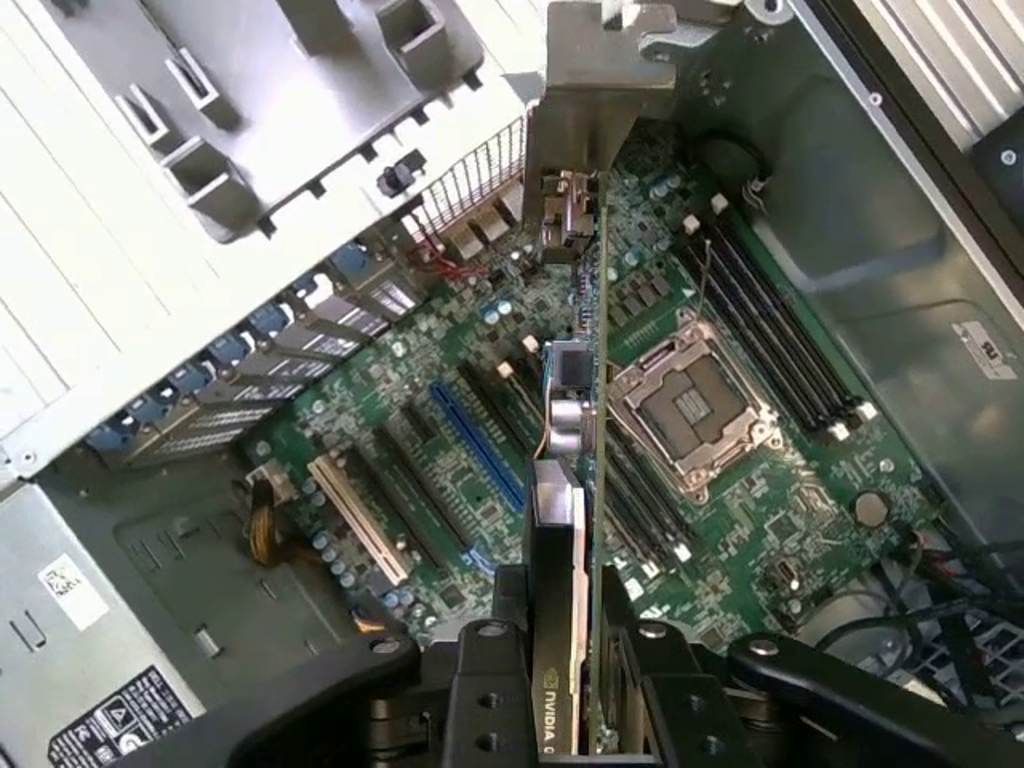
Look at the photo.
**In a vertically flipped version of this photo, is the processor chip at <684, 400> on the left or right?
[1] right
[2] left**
1

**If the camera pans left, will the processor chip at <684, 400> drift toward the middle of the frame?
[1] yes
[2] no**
2

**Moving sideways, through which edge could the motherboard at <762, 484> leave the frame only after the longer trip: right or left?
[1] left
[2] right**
1

